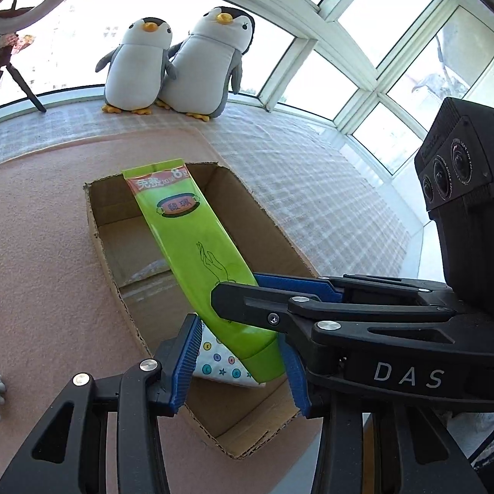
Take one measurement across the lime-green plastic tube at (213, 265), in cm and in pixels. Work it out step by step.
Physical span: about 4.0 cm
Edge pixels: (180, 286), (238, 251)
Span in pixels = sqrt((238 - 180)^2 + (286 - 251)^2) = 68 px
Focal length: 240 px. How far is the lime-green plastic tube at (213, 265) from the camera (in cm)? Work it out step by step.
Distance from the camera = focal length * physical span / span in pixels = 240 * 4.0 / 68 = 14.1 cm
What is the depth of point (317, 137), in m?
0.808
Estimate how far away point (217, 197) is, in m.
0.293
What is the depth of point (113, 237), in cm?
22.3
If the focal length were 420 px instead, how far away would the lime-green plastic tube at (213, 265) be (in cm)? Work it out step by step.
Distance from the camera = focal length * physical span / span in pixels = 420 * 4.0 / 68 = 24.7 cm
